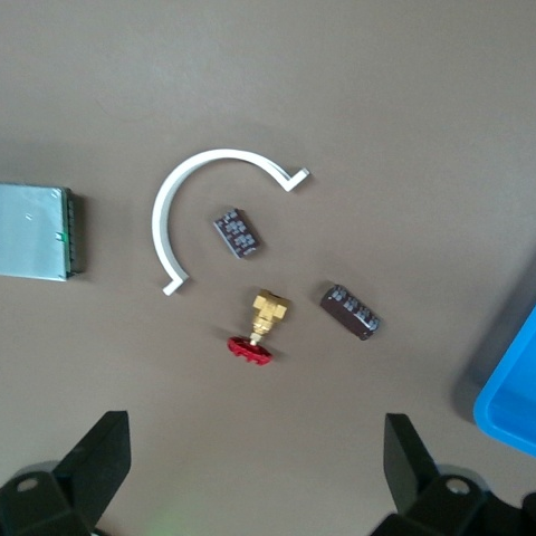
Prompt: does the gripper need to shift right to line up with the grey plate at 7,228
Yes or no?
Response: no

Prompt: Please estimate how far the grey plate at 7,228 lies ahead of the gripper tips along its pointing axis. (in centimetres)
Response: around 29.8cm

